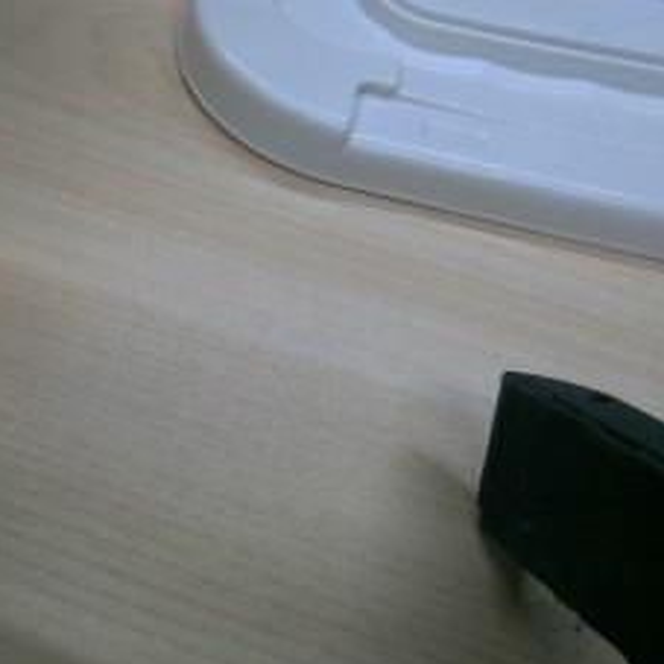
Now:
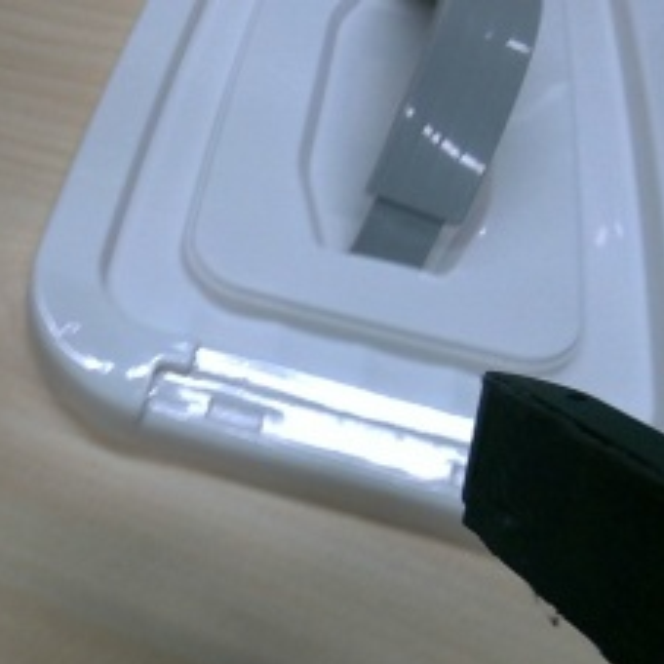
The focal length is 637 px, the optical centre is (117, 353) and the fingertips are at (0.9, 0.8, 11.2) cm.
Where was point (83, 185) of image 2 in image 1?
out of view
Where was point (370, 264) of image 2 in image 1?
out of view
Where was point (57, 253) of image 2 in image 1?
out of view
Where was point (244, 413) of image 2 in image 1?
[461, 136]
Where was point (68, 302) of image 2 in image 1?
[242, 29]
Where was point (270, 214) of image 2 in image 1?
out of view
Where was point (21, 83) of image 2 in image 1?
out of view
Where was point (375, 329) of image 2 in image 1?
[601, 53]
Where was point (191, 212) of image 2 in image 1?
out of view
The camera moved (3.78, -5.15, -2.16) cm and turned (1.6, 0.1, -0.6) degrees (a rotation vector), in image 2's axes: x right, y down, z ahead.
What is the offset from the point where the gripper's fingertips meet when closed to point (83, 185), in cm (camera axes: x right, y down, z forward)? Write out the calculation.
In image 1: out of view, so can't triangulate
Estimated depth ≈ 17.4 cm
Right of the camera = (x - centre x) × depth / focal length = (83 - 117) × 17.4 / 637 = -0.9 cm
Down from the camera = (y - centre y) × depth / focal length = (185 - 353) × 17.4 / 637 = -4.6 cm
Offset = (right, down, depth) - fingertips = (-0.9, -4.6, 17.4) - (0.9, 0.8, 11.2) = (-1.8, -5.4, 6.2) cm
Between the fingers? no
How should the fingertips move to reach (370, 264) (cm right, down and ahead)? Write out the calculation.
In image 1: out of view, so can't triangulate
Estimated depth ≈ 16.3 cm
Right of the camera = (x - centre x) × depth / focal length = (370 - 117) × 16.3 / 637 = 6.5 cm
Down from the camera = (y - centre y) × depth / focal length = (264 - 353) × 16.3 / 637 = -2.3 cm
Offset = (right, down, depth) - fingertips = (6.5, -2.3, 16.3) - (0.9, 0.8, 11.2) = (5.6, -3.1, 5.1) cm
Between the fingers? no
